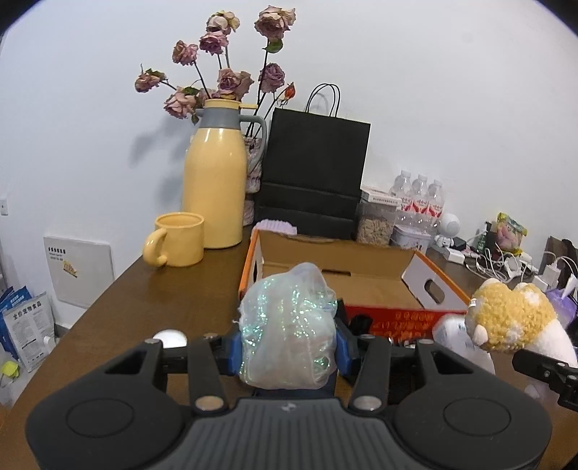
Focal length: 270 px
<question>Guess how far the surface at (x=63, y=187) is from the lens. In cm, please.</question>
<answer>74.2 cm</answer>
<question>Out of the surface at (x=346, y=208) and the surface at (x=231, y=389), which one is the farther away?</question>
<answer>the surface at (x=346, y=208)</answer>
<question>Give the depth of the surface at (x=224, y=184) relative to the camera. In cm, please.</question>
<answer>51.2 cm</answer>
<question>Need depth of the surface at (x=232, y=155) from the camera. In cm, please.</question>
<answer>50.1 cm</answer>
